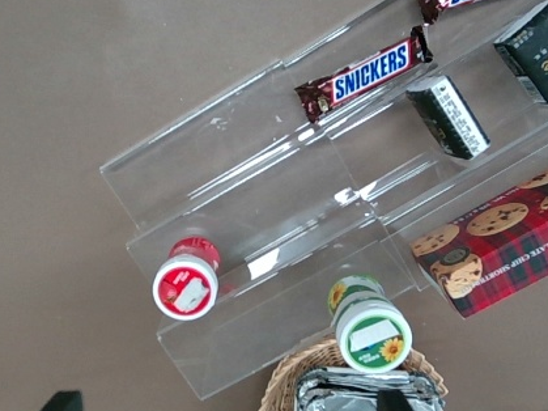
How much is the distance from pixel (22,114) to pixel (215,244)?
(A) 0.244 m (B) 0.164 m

A

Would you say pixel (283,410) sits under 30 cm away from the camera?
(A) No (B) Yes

A

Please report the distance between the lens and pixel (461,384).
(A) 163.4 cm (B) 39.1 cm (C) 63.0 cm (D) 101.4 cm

C

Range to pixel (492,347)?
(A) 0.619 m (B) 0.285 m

A

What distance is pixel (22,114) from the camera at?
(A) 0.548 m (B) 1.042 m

A

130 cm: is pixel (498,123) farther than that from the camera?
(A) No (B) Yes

A

